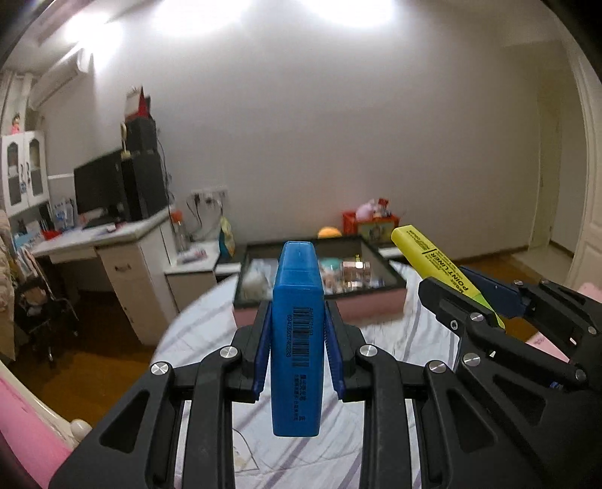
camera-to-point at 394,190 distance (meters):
1.5
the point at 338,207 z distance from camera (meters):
1.5
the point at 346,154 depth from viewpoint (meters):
1.4
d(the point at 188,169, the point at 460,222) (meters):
2.2
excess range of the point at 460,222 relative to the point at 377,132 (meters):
0.3
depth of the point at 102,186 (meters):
1.1
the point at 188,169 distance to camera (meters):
1.3
